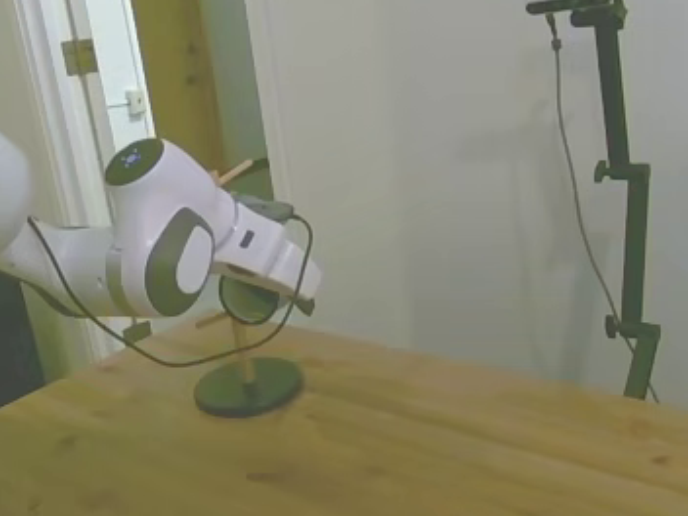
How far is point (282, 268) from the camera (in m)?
0.854
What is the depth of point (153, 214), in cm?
75.2
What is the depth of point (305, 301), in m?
0.978
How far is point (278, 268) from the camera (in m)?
0.853
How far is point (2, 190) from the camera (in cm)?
57.4
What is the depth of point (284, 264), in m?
0.856
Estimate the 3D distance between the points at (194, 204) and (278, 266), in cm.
12.4
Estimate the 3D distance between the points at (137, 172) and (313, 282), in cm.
24.8
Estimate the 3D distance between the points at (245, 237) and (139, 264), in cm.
14.7
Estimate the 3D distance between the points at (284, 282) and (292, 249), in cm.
3.8
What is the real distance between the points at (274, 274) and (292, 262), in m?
0.025
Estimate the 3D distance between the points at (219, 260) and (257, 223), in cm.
5.8
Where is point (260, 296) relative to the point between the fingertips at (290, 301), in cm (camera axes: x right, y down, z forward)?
-3.9, -0.8, 0.0
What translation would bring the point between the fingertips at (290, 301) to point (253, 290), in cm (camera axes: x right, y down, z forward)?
-4.8, -1.7, -1.6
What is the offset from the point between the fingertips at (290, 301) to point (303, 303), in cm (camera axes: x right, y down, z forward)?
2.0, -0.3, -5.6
